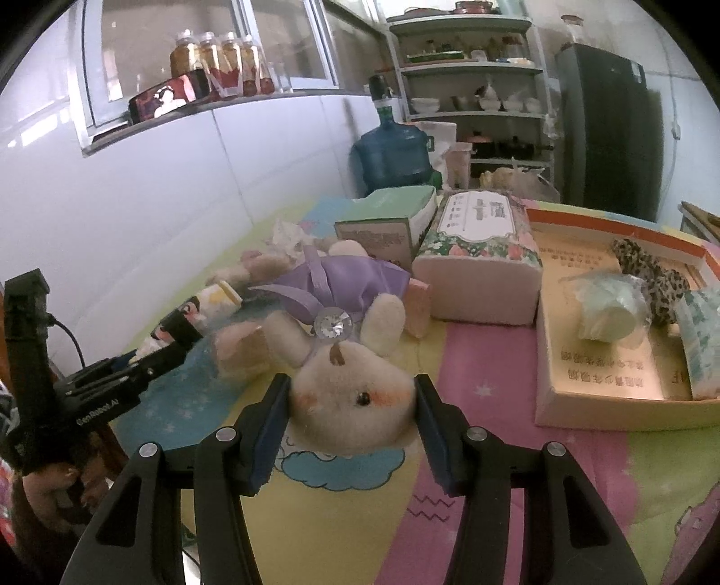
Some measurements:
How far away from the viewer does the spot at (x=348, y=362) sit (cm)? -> 10 cm
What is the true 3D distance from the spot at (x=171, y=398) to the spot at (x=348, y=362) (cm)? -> 19 cm
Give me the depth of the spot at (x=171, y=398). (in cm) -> 19 cm
